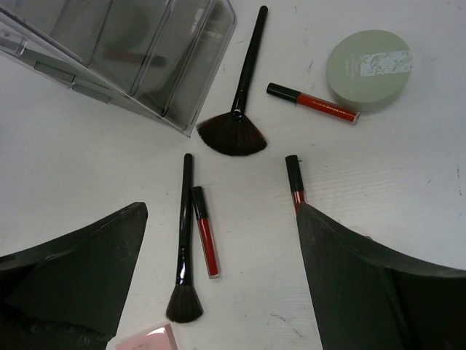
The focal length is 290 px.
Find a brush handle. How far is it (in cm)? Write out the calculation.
Location: (185, 265)
Edge pixels: (184, 284), (185, 154)
Size in the image = √((185 - 184)² + (284 - 154)²) = 130 px
Physical size ≈ 15.0 cm
Distance from the camera = focal length · physical size / size in the image = 290 · 15.0 / 130 = 33.5 cm
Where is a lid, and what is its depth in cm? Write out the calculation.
Location: (369, 65)
Edge pixels: (369, 30), (369, 110)
Size in the image = 110 - 30 = 80 px
Physical size ≈ 7.7 cm
Distance from the camera = focal length · physical size / size in the image = 290 · 7.7 / 80 = 27.9 cm
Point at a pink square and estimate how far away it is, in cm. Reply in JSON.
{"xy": [159, 338], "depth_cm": 32.4}
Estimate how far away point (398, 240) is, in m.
0.260
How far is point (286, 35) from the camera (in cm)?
33.7
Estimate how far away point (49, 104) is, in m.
0.463
